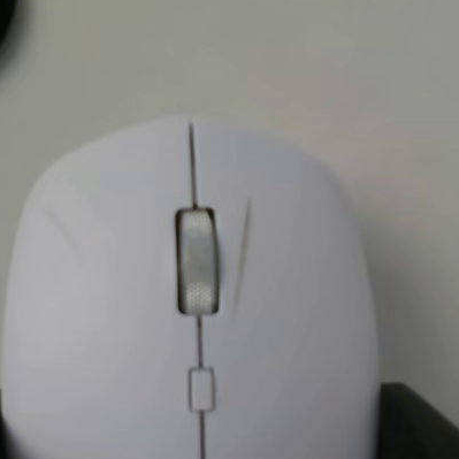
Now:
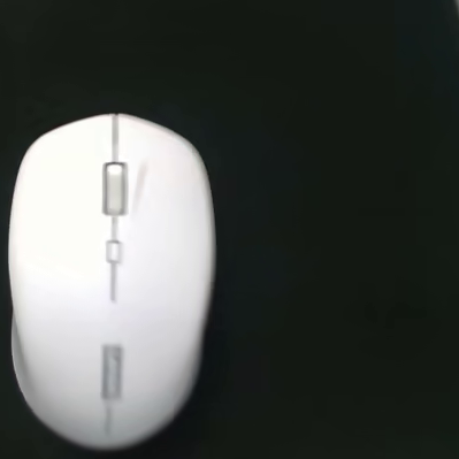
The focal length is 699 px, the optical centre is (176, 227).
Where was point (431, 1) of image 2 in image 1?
out of view
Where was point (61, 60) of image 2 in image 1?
out of view
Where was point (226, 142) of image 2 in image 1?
out of view
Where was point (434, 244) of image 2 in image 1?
out of view
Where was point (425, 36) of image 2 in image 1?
out of view
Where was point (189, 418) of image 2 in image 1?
out of view
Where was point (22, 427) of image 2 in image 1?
out of view
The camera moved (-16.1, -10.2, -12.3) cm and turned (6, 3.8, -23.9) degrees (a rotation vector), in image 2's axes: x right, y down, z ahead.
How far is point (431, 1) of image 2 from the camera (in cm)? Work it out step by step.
In image 1: out of view, so can't triangulate
Depth by eye ≈ 24.2 cm
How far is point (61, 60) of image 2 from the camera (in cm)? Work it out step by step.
In image 1: out of view, so can't triangulate
Depth by eye ≈ 22.6 cm
